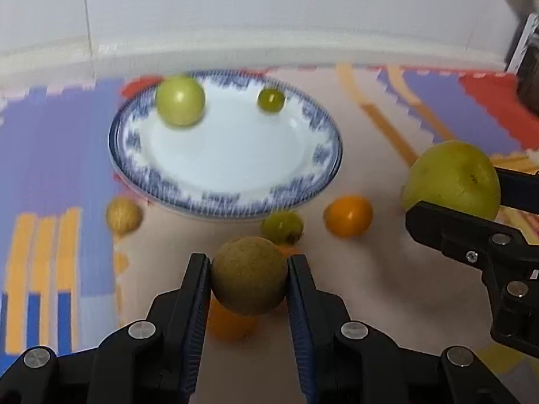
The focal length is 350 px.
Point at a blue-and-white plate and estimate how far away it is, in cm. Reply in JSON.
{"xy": [246, 161], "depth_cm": 31.5}
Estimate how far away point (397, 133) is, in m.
0.378
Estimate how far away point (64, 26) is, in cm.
34.2
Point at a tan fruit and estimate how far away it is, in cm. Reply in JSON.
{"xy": [249, 267], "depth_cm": 10.7}
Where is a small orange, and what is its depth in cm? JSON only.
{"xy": [348, 216], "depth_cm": 25.0}
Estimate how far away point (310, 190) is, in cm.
28.2
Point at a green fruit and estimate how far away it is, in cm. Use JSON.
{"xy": [454, 174], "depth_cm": 13.3}
